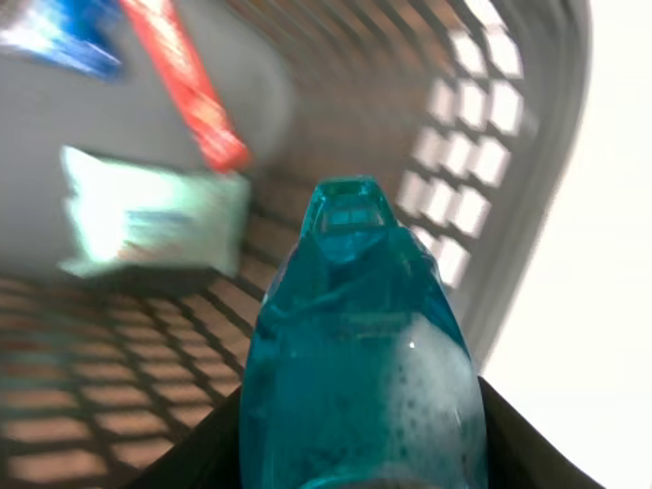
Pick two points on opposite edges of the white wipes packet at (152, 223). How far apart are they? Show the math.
Actual span ≈ 13.3 cm
Endpoints: (66, 210), (240, 238)
Apparent span = √((240 − 66)² + (238 − 210)²) = 176 px
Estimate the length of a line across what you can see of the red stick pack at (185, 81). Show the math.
Actual span ≈ 3.3 cm
Endpoints: (168, 90), (206, 71)
Apparent span = √((206 − 168)² + (90 − 71)²) = 42 px
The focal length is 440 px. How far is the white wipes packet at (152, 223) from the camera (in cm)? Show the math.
Distance from the camera = focal length × actual span ÷ apparent span = 440 × 13.3 ÷ 176 = 33.2 cm
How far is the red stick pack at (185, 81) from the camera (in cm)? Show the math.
Distance from the camera = focal length × actual span ÷ apparent span = 440 × 3.3 ÷ 42 = 34.6 cm
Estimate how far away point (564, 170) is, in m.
0.27
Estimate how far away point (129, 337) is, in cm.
28.2
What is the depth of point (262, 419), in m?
0.07
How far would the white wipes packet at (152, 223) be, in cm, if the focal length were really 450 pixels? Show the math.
Distance from the camera = focal length × actual span ÷ apparent span = 450 × 13.3 ÷ 176 = 34.0 cm
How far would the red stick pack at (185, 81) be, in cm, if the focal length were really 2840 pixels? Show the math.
Distance from the camera = focal length × actual span ÷ apparent span = 2840 × 3.3 ÷ 42 = 223.1 cm
